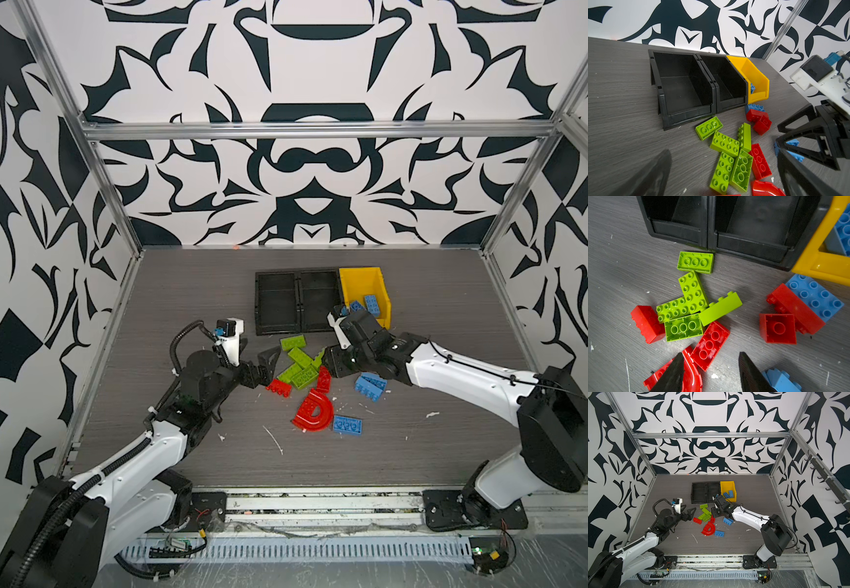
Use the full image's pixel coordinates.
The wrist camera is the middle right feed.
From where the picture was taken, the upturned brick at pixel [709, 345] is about 16.5 cm away.
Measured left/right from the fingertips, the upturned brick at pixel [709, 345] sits 0.3 cm left.
